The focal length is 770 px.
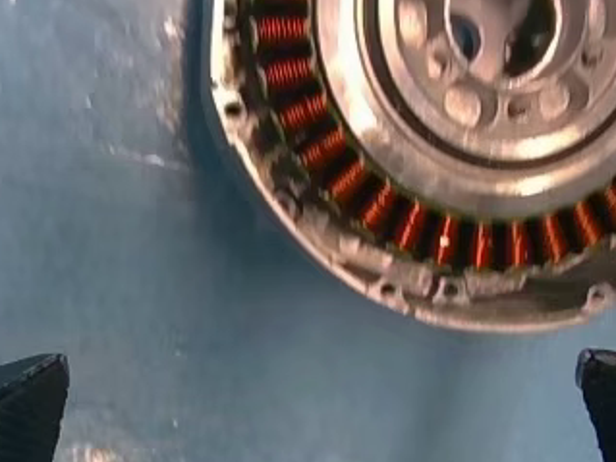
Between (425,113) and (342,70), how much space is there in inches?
0.56

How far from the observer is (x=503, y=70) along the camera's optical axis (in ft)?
0.42

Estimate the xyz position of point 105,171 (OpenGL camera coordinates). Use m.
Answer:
(-0.036, 0.010, -0.134)

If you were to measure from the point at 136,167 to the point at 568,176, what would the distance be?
0.236ft

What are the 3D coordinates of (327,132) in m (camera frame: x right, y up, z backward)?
(0.003, 0.015, -0.120)

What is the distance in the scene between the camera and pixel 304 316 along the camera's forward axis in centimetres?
14.3

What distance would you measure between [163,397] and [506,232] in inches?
2.68

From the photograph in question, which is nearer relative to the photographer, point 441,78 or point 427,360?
point 441,78

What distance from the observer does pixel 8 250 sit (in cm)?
13.2

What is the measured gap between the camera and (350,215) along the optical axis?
12.1 centimetres

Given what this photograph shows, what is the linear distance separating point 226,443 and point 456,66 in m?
0.08

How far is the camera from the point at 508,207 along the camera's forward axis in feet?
0.41

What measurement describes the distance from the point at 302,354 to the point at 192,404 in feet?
0.07

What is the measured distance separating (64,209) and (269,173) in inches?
1.61

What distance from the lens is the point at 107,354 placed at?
0.452 feet

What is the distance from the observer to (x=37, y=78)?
13.1 centimetres

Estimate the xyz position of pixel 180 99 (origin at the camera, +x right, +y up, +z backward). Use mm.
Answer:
(-23, 23, -136)

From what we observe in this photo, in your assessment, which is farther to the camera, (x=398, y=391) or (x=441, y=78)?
(x=398, y=391)

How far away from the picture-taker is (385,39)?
119 mm

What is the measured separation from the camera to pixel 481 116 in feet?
0.40
